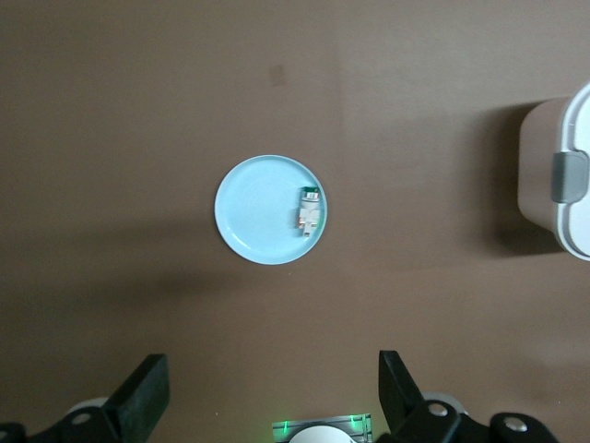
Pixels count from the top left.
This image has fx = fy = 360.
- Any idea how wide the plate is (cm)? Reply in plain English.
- I'd estimate 18.9 centimeters.
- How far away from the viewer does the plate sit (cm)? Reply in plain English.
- Its depth is about 60.7 centimeters.
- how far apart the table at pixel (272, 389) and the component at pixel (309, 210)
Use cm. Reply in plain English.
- Somewhere around 36.6 centimeters.
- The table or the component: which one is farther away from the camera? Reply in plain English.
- I'd go with the table.
